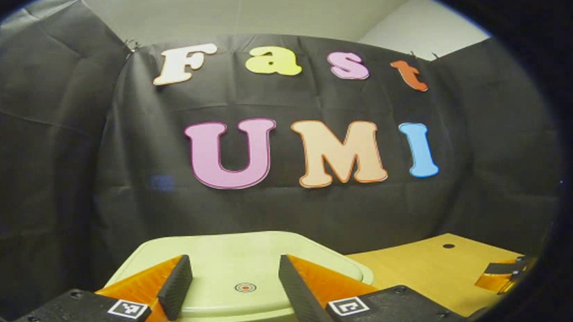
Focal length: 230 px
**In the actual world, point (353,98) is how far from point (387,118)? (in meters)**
roughly 0.165 m

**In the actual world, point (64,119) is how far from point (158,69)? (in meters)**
roughly 0.494 m

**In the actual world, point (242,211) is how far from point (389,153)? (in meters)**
roughly 0.608 m

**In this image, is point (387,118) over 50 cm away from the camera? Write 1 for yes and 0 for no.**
1

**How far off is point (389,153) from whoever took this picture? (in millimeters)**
roughly 787 mm

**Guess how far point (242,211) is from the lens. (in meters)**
roughly 0.703 m

